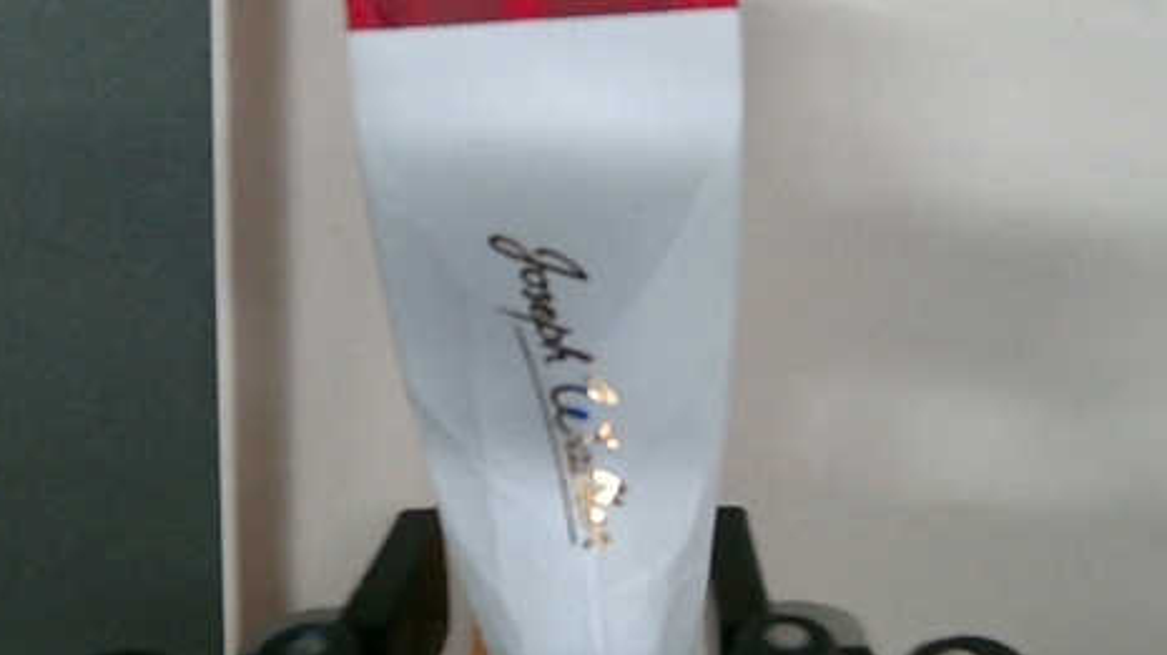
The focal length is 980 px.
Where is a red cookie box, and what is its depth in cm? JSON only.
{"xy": [555, 247], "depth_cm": 9.6}
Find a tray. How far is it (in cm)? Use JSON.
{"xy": [1080, 119], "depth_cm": 18.3}
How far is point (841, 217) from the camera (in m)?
0.184
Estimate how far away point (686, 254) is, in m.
0.098
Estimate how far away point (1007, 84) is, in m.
0.182
